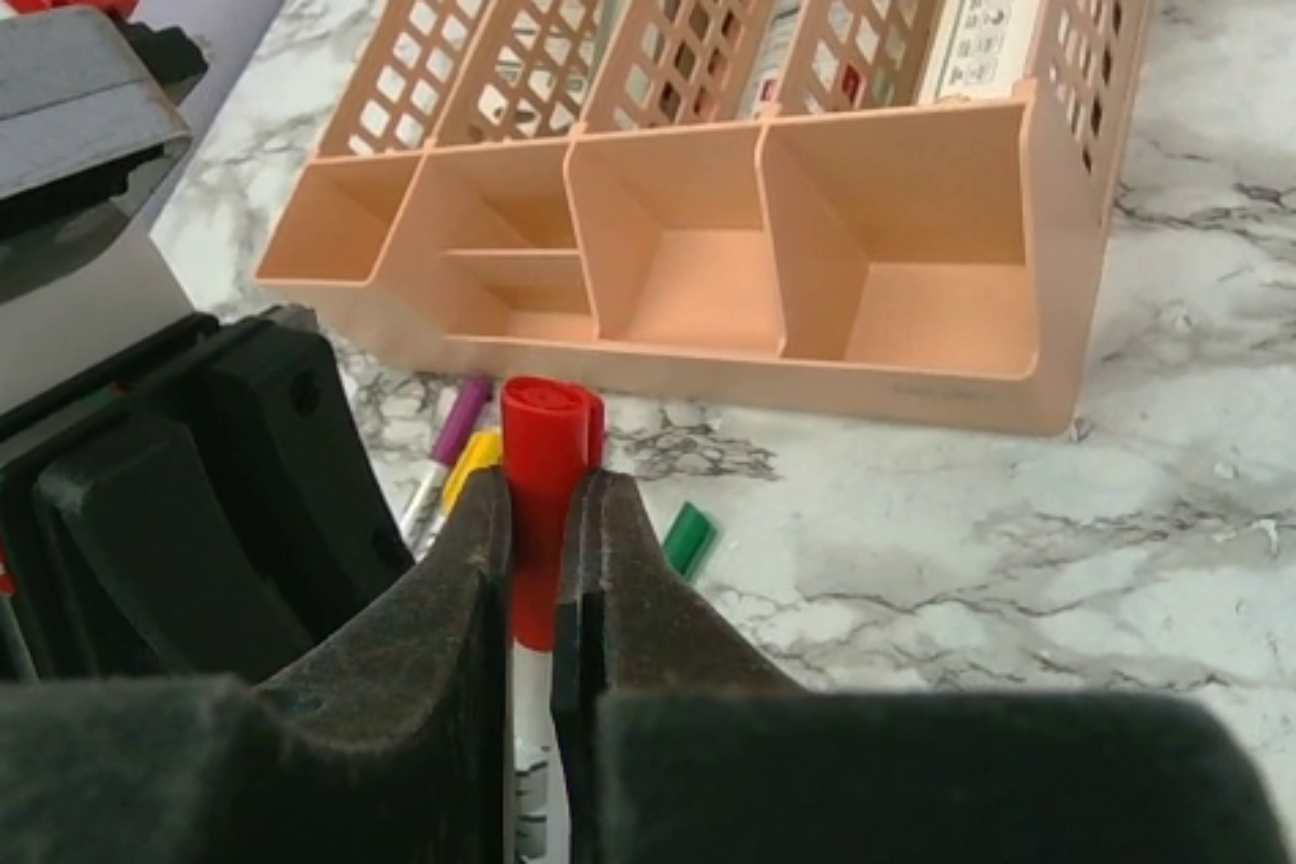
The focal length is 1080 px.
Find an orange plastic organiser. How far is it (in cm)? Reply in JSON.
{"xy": [632, 154], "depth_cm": 38.6}
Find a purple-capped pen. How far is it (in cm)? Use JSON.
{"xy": [474, 395], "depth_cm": 47.8}
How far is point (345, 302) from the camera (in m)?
0.454
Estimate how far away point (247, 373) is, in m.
0.179
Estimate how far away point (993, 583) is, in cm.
32.5
